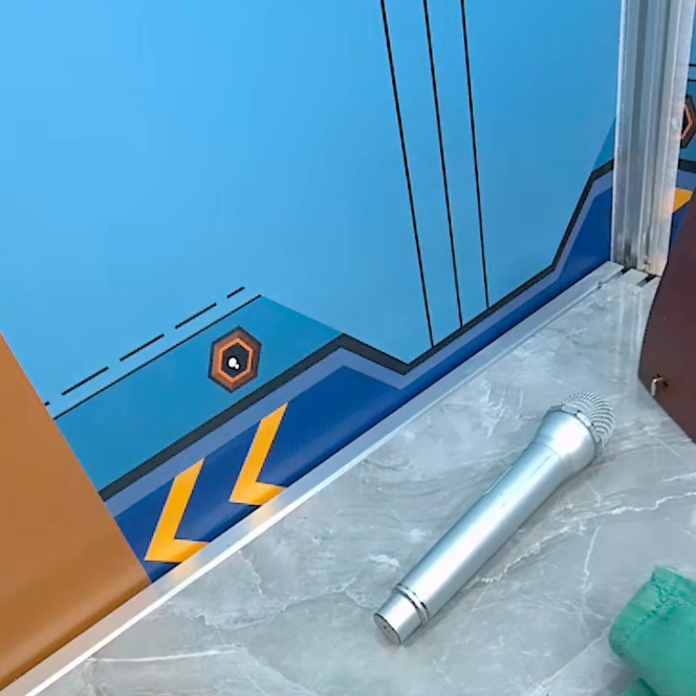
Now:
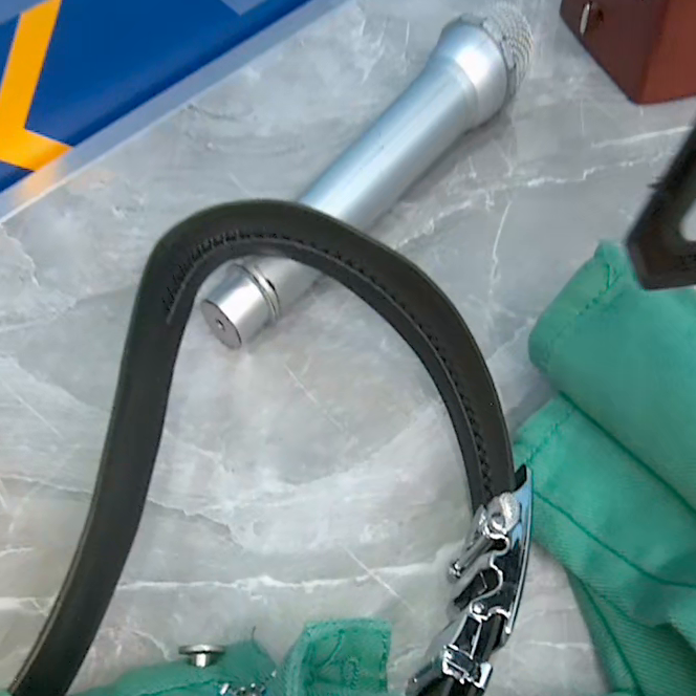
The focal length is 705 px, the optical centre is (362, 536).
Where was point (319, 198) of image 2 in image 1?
[456, 538]
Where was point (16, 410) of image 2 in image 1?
[246, 685]
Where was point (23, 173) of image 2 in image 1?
[253, 508]
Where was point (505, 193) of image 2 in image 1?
[594, 520]
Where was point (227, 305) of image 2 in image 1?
[391, 616]
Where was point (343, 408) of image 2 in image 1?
[471, 689]
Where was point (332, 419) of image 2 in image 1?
out of view
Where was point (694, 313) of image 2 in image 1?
out of view
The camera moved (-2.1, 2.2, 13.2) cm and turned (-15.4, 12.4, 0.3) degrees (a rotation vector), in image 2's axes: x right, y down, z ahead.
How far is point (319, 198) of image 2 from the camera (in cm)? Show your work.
Match in image 1: (456, 538)
Lens distortion: small, but non-square pixels can throw off triangulation
Estimated depth ≈ 33.6 cm
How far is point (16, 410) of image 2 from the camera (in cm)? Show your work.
Match in image 1: (246, 685)
Lens distortion: small, but non-square pixels can throw off triangulation
Estimated depth ≈ 32.5 cm
